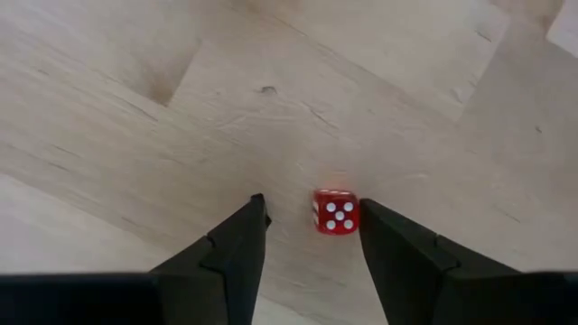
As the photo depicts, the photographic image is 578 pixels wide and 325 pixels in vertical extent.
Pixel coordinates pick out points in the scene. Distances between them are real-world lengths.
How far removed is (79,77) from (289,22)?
0.07 metres

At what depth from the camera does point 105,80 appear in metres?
0.10

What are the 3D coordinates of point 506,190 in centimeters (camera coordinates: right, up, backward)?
(8.5, -1.2, -11.4)

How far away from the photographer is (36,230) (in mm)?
97

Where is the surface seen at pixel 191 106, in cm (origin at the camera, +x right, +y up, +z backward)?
(-3.3, 1.8, -10.0)

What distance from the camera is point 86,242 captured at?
9.9 centimetres

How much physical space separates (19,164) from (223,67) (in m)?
0.07

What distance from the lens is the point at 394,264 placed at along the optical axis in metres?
0.08

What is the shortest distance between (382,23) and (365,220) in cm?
7.0

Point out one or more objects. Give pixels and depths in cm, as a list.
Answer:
- tiny red die (336, 212): 10.2 cm

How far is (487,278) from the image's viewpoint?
0.05 m

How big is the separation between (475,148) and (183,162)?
108mm

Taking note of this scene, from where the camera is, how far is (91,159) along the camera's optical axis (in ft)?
0.32

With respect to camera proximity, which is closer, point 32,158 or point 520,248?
point 32,158

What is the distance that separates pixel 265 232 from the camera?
101mm

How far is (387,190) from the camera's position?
10.9cm
